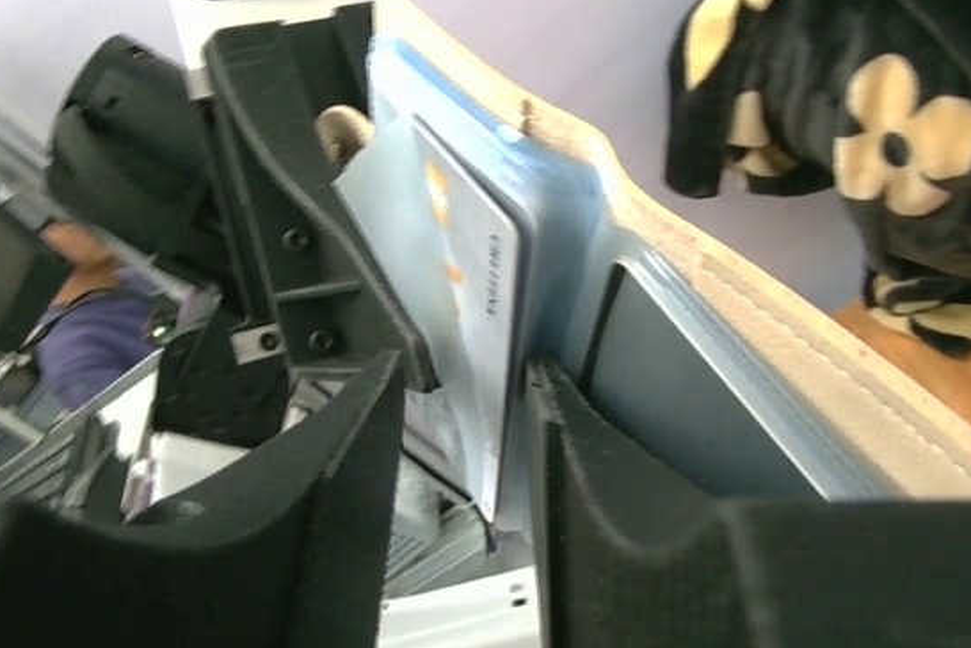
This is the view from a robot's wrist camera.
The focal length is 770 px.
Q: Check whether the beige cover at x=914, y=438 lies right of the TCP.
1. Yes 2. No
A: 1
